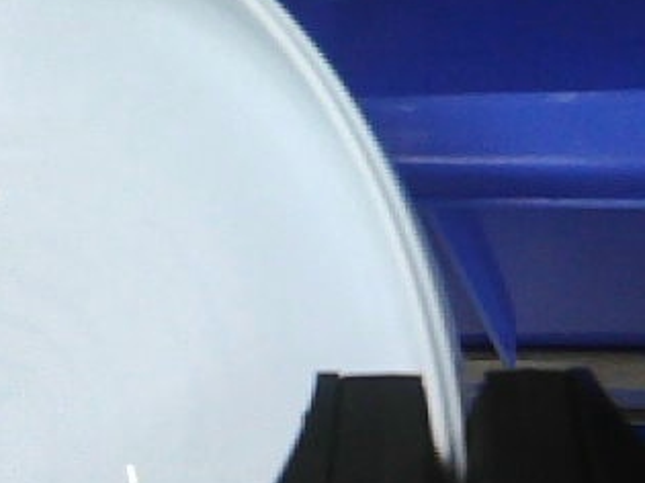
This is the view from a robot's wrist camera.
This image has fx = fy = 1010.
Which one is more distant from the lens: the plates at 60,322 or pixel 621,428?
the plates at 60,322

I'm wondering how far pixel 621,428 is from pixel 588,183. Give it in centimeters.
9.2 centimeters

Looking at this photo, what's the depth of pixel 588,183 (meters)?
0.182 meters

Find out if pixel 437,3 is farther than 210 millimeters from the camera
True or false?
true

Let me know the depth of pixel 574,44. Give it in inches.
15.5 inches

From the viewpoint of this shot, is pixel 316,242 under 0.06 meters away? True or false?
false

